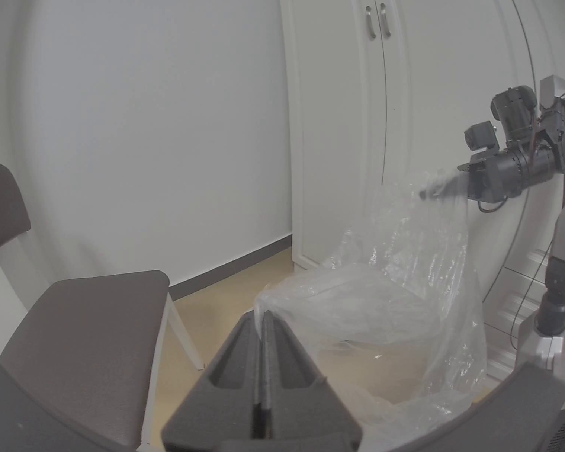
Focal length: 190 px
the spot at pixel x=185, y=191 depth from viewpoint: 28.7 inches
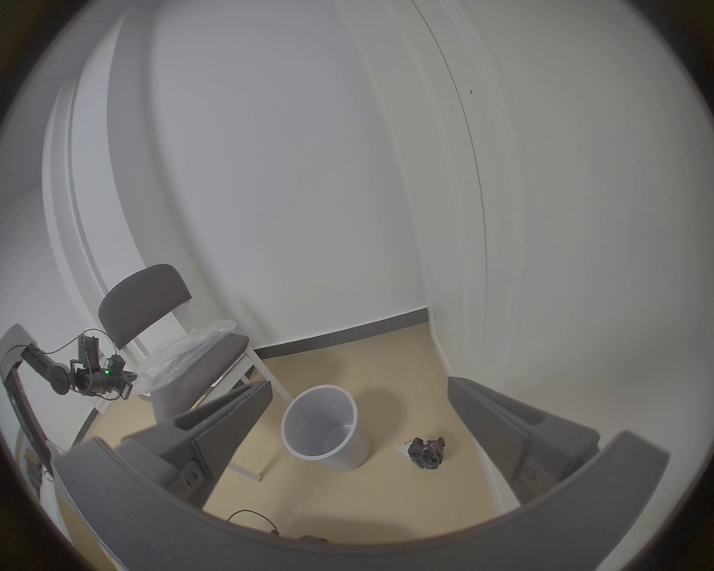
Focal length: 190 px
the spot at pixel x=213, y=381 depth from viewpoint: 16.5 inches
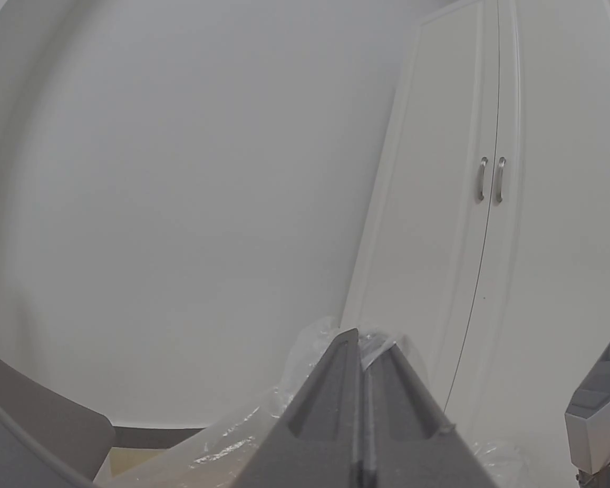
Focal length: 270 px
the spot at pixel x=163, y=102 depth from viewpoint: 26.9 inches
